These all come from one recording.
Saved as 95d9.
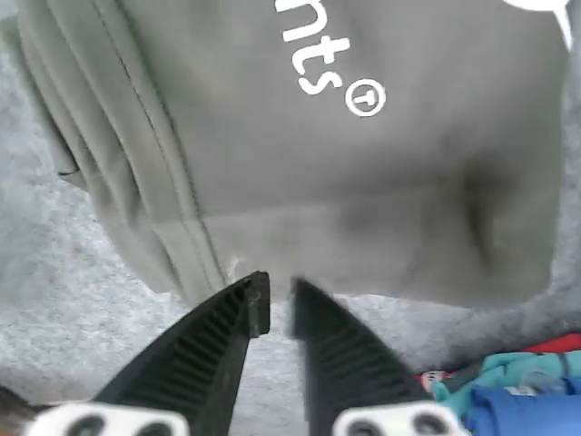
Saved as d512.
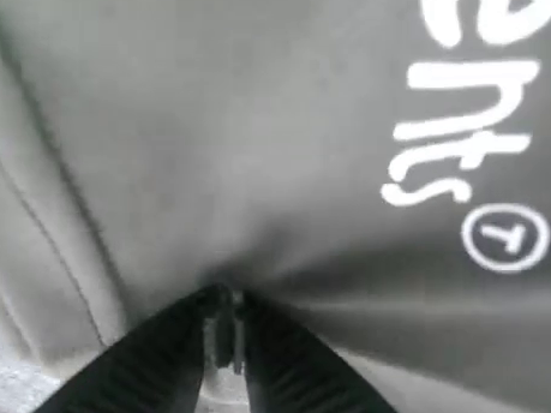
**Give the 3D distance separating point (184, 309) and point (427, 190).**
Approximately 57 millimetres.

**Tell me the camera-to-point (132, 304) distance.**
Approximately 142 millimetres.

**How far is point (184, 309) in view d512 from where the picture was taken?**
Approximately 118 millimetres.

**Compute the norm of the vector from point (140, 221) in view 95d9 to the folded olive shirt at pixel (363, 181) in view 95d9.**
Approximately 95 millimetres.

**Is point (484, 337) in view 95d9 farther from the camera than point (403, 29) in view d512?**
Yes.

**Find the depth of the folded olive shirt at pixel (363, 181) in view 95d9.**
Approximately 163 millimetres.

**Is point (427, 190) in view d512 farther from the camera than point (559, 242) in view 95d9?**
No.

